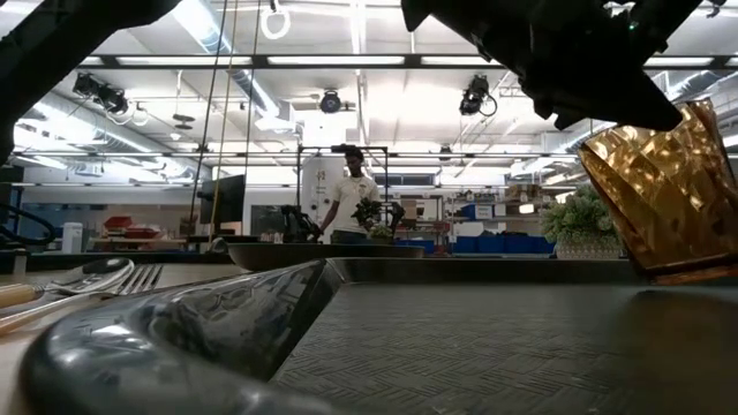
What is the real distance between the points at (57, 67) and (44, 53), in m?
0.019
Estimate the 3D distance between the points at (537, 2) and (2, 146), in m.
0.496
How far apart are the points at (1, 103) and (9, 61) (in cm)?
4.4
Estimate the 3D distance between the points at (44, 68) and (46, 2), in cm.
5.9
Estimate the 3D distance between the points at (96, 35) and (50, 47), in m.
0.040
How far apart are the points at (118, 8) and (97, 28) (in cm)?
3.0
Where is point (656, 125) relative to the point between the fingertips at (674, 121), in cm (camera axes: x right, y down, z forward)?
-0.7, 0.1, 0.6
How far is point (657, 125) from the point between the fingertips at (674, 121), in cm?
1.0
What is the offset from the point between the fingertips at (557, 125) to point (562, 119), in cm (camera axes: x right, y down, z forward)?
0.1, -0.5, -1.1
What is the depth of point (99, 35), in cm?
37.1
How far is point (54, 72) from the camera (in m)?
0.372
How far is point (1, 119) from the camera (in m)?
0.374
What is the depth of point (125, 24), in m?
0.376
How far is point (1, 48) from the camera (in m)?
0.349
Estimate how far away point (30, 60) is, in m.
0.349
